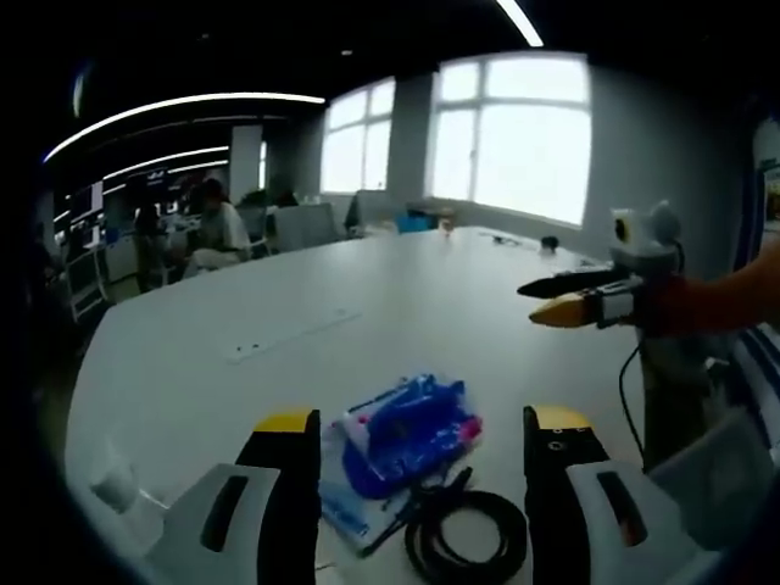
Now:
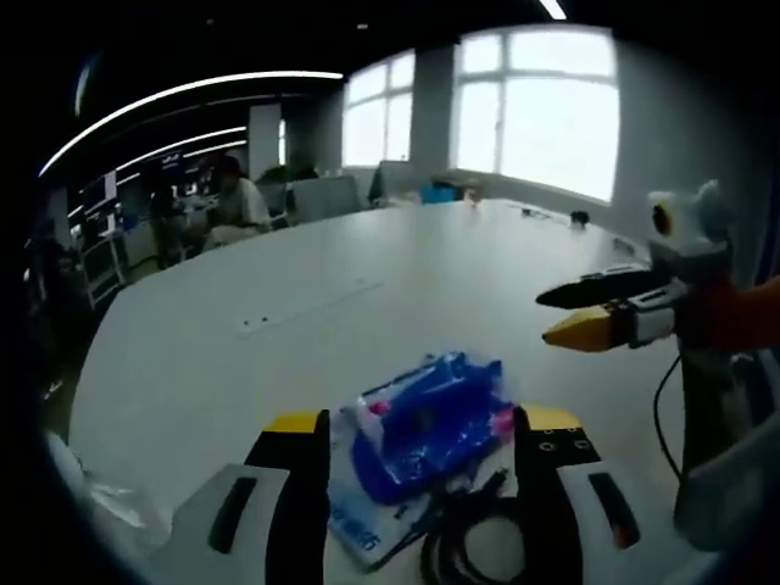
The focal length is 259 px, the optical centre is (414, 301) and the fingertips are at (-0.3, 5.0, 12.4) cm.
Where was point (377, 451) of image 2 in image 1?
[364, 455]
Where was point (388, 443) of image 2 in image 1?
[373, 447]
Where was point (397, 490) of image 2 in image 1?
[383, 486]
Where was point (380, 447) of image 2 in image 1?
[367, 451]
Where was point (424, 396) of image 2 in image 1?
[399, 410]
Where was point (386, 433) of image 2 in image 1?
[372, 438]
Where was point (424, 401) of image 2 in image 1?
[400, 414]
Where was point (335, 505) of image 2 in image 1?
[329, 500]
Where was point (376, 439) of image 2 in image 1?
[363, 445]
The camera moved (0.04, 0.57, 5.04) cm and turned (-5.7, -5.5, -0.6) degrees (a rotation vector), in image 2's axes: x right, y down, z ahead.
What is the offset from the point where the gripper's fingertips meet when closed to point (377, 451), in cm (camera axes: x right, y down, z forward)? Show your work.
In image 1: (364, 455)
Lens distortion: too large to triangulate
Estimated depth ~ 18.0 cm
Right of the camera ~ -3.0 cm
Down from the camera ~ 12.0 cm
Offset = (right, down, depth) - fingertips = (-3.0, 12.0, 18.0) - (-0.3, 5.0, 12.4) = (-2.7, 7.0, 5.6) cm
Would closing now pinch that exact spot? no
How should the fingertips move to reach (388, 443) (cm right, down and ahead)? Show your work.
In image 1: (373, 447)
Lens distortion: too large to triangulate
Estimated depth ~ 17.7 cm
Right of the camera ~ -2.0 cm
Down from the camera ~ 10.9 cm
Offset = (right, down, depth) - fingertips = (-2.0, 10.9, 17.7) - (-0.3, 5.0, 12.4) = (-1.7, 5.9, 5.3) cm
Would closing now pinch that exact spot? no
